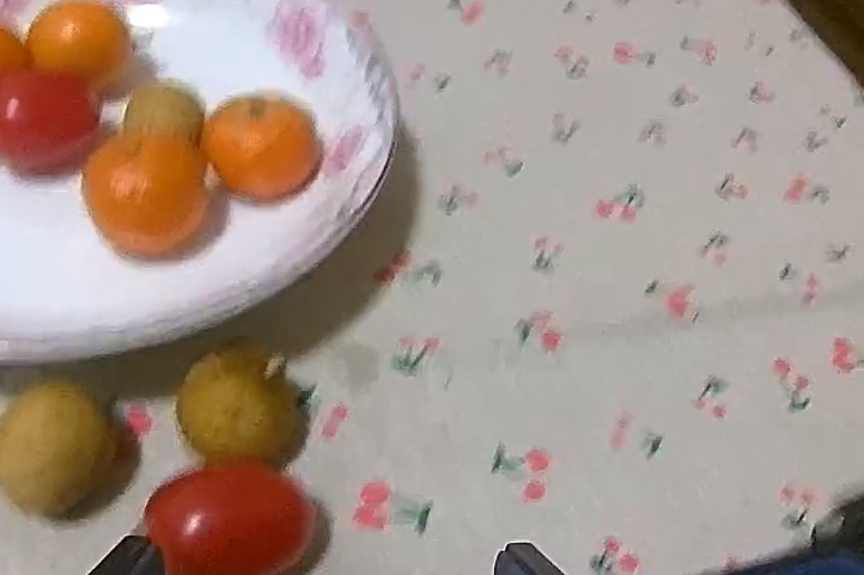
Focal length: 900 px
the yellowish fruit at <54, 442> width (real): 3cm
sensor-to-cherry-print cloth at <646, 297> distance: 26cm
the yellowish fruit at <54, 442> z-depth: 19cm
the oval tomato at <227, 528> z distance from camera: 18cm
